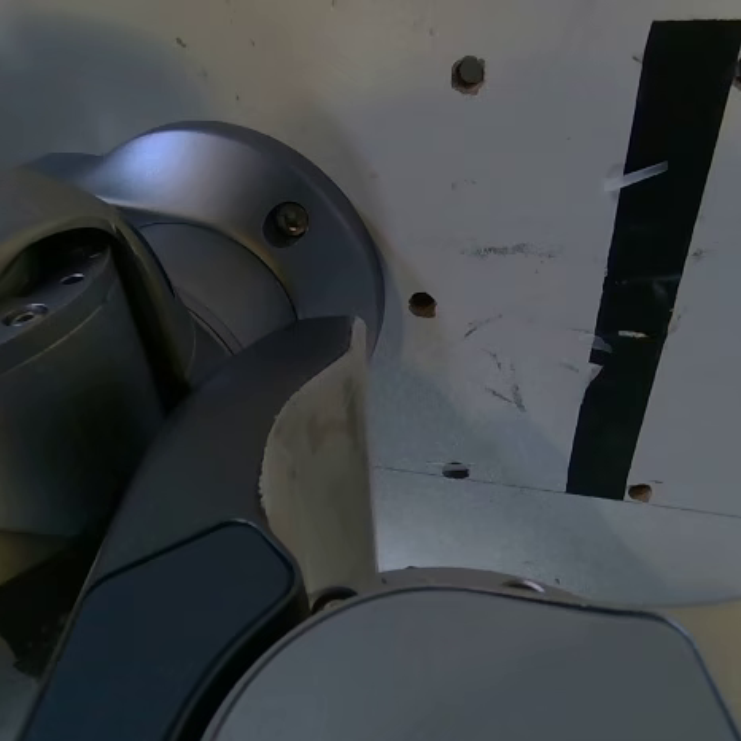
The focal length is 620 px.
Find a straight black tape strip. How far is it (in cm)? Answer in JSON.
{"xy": [689, 59], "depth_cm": 14.4}
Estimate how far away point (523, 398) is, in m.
0.210
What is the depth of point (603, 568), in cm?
24.7
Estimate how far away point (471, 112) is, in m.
0.162
